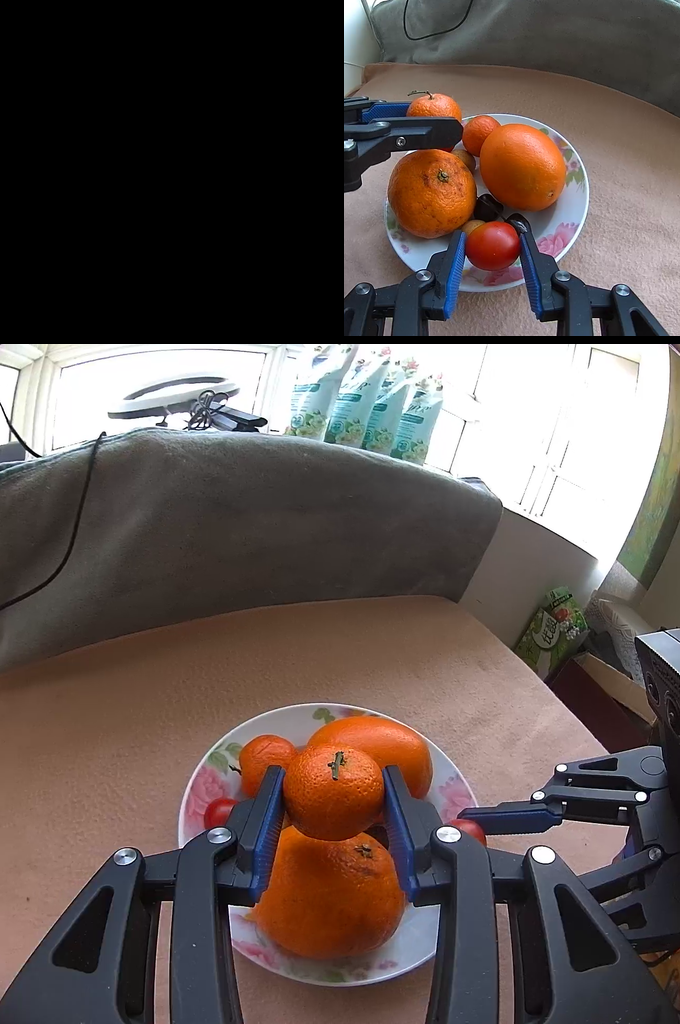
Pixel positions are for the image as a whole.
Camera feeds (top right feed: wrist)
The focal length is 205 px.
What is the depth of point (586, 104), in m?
0.244
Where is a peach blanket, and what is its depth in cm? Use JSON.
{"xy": [638, 191], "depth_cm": 16.9}
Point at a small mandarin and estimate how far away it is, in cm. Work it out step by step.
Location: (479, 133)
Opposite edges: (466, 149), (489, 116)
Apparent size = sqrt((489 - 466)^2 + (149 - 116)^2) = 40 px
Actual size: about 3.9 cm
Depth = focal length * actual size / apparent size = 205 * 3.9 / 40 = 20.0 cm
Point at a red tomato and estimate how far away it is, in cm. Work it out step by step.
Location: (493, 250)
Opposite edges: (488, 221), (496, 271)
Apparent size = sqrt((496 - 488)^2 + (271 - 221)^2) = 51 px
Actual size: about 2.9 cm
Depth = focal length * actual size / apparent size = 205 * 2.9 / 51 = 11.7 cm
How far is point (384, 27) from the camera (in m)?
0.342
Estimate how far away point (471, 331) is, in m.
0.126
